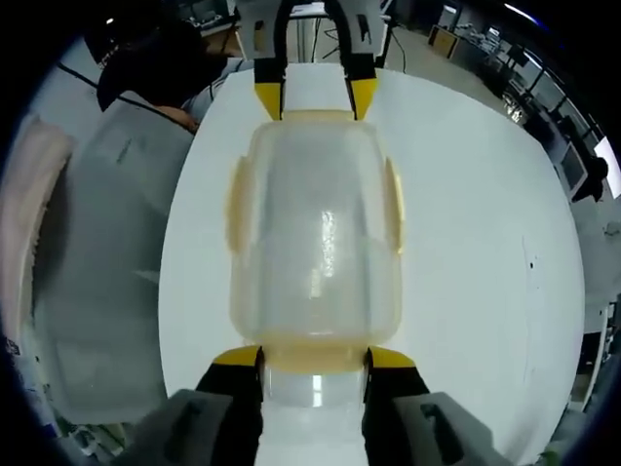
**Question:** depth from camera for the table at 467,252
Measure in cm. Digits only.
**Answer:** 21

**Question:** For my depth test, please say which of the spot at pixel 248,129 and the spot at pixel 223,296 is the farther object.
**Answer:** spot at pixel 248,129

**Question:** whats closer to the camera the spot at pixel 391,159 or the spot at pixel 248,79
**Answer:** spot at pixel 391,159

